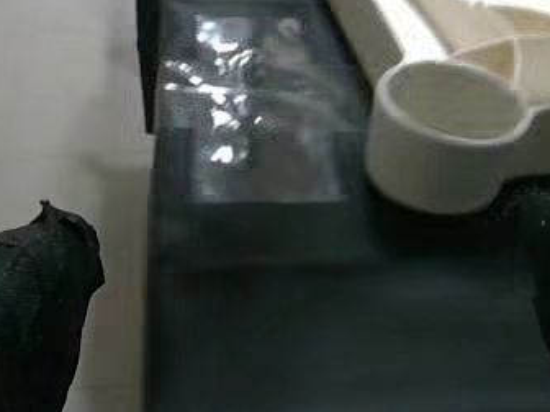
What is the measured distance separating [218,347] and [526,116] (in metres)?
0.128

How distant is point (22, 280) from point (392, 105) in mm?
172

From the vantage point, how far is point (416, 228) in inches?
9.21

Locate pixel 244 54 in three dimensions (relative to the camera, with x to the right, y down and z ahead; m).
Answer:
(-0.015, -0.074, 0.324)

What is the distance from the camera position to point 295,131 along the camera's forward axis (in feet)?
0.905

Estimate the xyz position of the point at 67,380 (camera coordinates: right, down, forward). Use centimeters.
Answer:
(-2.8, 2.4, 9.1)

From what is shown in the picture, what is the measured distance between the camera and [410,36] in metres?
0.316

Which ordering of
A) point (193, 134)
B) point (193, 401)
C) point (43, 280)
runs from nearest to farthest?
point (43, 280)
point (193, 401)
point (193, 134)

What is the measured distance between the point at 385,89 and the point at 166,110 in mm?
101

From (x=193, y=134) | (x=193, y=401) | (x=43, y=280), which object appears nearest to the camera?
(x=43, y=280)

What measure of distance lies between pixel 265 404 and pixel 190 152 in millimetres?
115

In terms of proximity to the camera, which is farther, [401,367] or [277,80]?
[277,80]

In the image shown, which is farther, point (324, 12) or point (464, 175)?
point (324, 12)

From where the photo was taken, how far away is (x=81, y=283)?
9.5cm

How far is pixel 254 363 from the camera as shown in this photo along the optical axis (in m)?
0.190

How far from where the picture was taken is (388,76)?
23.9 centimetres

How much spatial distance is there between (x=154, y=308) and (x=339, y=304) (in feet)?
0.188

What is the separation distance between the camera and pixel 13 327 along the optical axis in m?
0.073

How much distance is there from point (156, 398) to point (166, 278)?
0.140ft

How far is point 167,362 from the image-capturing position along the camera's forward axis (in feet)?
0.643

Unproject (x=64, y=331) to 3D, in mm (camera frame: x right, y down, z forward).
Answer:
(-28, 16, 88)

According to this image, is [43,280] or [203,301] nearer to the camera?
[43,280]

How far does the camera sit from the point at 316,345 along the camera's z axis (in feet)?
0.640
